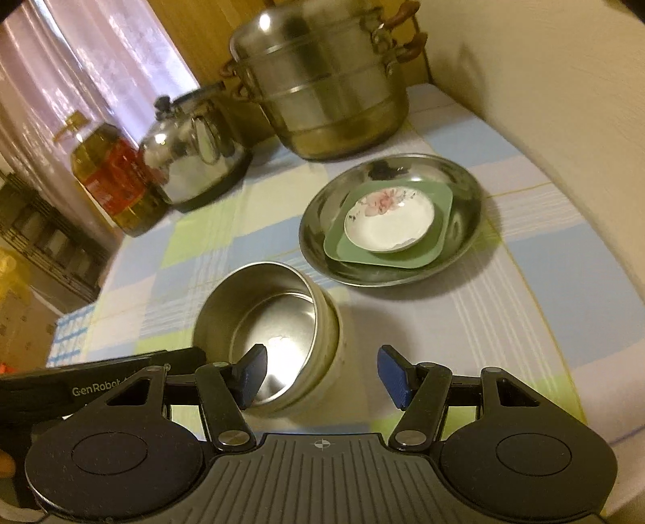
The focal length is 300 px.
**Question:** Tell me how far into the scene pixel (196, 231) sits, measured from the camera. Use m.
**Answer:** 0.542

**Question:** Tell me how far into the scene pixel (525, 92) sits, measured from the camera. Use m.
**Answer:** 0.272

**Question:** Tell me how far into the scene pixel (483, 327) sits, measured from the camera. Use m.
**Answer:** 0.236

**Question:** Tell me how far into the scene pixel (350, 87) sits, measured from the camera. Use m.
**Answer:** 0.378

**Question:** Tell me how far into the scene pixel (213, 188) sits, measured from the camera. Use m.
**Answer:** 0.567

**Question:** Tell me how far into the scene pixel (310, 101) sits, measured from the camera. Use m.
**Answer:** 0.398

